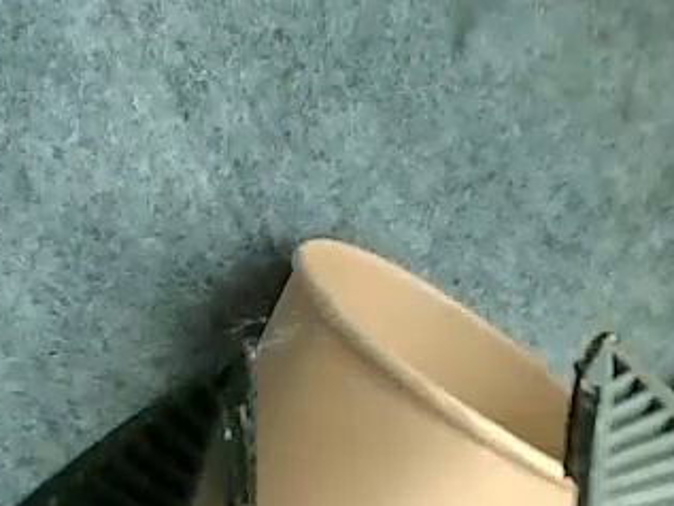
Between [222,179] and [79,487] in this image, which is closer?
[79,487]

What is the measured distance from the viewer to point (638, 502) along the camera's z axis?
0.098m

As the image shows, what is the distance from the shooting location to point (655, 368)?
0.224 m

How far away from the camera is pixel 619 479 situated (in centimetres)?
10.2

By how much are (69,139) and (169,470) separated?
0.331ft

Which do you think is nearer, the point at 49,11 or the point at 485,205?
the point at 49,11

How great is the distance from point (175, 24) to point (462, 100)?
0.201 ft

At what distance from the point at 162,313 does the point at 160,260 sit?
0.038ft

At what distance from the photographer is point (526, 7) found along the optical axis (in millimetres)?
199

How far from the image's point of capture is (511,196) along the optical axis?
0.208 metres

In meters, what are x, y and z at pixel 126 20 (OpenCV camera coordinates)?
(-0.042, -0.046, 0.188)

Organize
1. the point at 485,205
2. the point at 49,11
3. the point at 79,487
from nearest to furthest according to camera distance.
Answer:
the point at 79,487
the point at 49,11
the point at 485,205

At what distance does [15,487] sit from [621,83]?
157mm

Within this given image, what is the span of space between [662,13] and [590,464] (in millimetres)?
129

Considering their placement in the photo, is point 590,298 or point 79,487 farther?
point 590,298

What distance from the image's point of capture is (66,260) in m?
0.197

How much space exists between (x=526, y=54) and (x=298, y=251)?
2.48 inches

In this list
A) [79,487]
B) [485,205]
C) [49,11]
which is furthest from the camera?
[485,205]

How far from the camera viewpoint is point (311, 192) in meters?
0.201

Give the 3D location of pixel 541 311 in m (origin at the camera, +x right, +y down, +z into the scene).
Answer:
(0.046, 0.013, 0.216)

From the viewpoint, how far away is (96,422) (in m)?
0.207

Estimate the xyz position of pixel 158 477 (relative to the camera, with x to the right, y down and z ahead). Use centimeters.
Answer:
(-2.0, 2.5, 10.8)

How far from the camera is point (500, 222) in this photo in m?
0.209
